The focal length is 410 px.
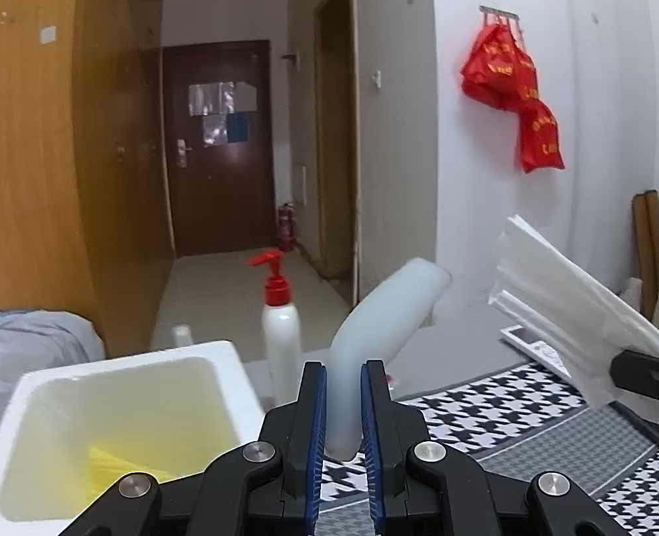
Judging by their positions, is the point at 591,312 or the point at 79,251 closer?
the point at 591,312

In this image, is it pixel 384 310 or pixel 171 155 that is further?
pixel 171 155

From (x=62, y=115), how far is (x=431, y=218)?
4.561 ft

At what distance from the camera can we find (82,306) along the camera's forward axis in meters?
1.278

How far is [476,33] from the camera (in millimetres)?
1273

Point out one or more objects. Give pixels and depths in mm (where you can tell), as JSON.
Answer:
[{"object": "black-and-white houndstooth tablecloth", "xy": [569, 442], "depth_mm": 362}, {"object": "crumpled yellow sheet", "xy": [116, 469]}]

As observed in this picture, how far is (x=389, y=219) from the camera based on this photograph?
1863 mm

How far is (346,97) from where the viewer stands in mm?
2631

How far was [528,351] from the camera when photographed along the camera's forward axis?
0.533 metres

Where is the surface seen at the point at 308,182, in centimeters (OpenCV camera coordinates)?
(-16.8, -68.3, 321.0)

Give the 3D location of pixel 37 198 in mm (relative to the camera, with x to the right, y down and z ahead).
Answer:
(-1010, -238, 1122)

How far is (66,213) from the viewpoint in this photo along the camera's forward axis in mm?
1174

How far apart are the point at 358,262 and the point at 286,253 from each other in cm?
156.4

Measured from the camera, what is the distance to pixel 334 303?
2656 millimetres

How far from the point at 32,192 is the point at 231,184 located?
2691 millimetres

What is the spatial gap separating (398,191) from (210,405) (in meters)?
1.556

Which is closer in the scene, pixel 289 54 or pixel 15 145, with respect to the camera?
pixel 15 145

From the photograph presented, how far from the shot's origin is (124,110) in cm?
188.9
